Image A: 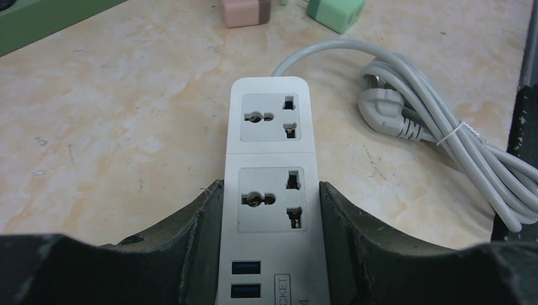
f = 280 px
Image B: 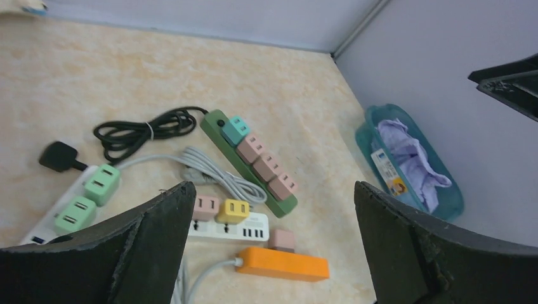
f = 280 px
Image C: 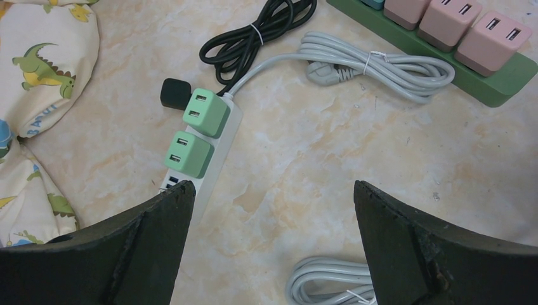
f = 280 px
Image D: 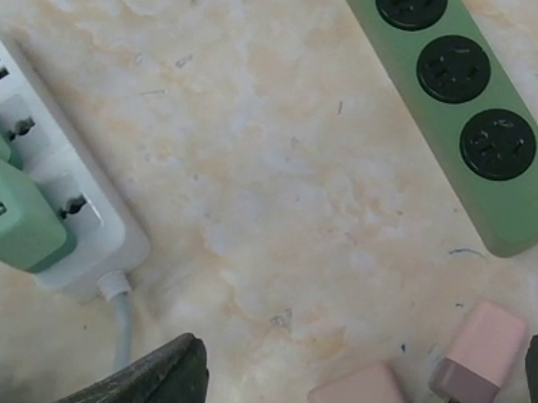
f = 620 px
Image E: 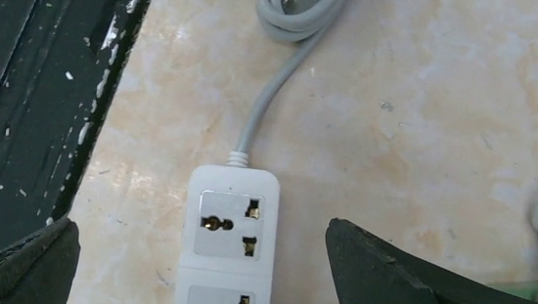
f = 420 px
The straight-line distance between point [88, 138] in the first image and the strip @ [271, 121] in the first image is 14.2 centimetres.
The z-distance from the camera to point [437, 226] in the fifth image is 26.1 centimetres.
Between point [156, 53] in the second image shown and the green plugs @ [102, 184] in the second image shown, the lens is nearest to the green plugs @ [102, 184] in the second image shown.
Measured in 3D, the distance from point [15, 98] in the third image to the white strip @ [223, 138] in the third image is 29.3 centimetres.
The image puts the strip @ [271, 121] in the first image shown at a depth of 15.6 centimetres.
